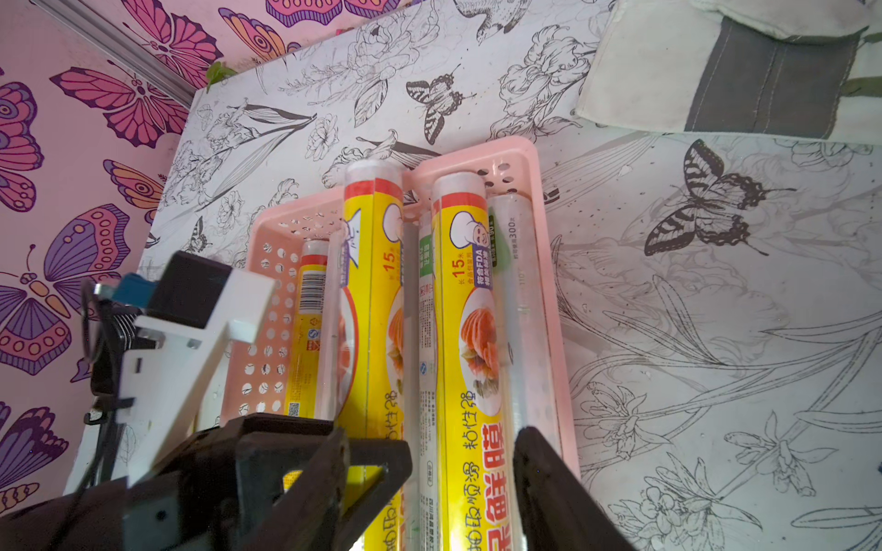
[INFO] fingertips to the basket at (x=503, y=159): 7 inches
